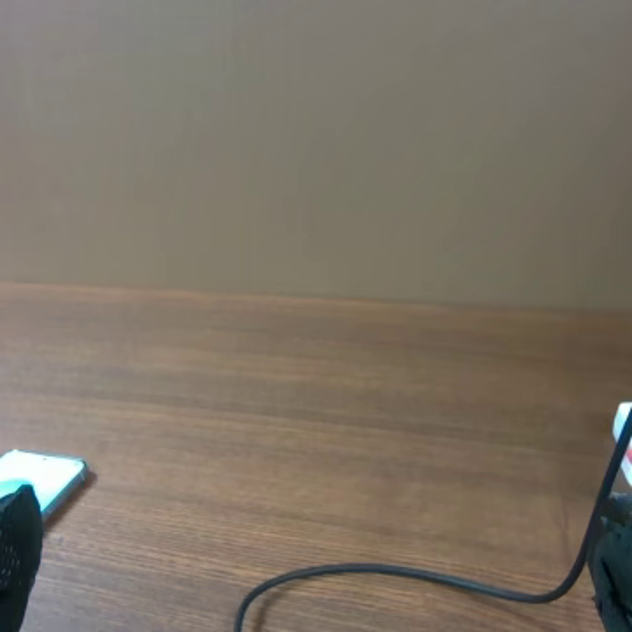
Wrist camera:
How far is the phone in front of your fingers, counting only the direction they point?
22.9 centimetres

lateral delta fingertips to the phone
18.0 centimetres to the left

